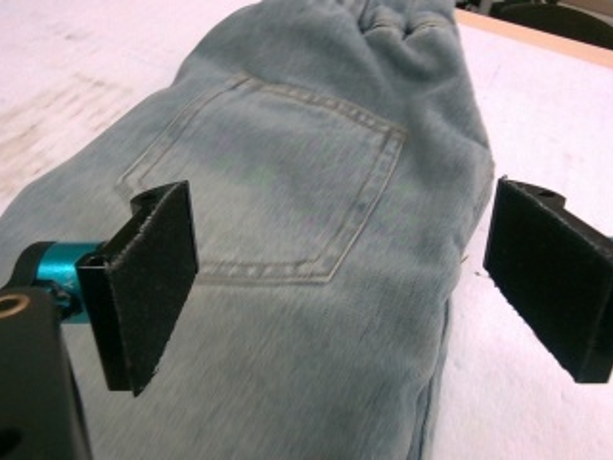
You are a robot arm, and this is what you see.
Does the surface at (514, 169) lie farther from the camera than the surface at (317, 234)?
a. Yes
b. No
a
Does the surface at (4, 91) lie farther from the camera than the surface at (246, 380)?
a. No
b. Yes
b
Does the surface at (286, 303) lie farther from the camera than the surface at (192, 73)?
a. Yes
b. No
b
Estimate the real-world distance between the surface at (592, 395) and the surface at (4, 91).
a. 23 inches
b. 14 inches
b
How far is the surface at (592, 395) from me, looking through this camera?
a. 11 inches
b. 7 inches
b
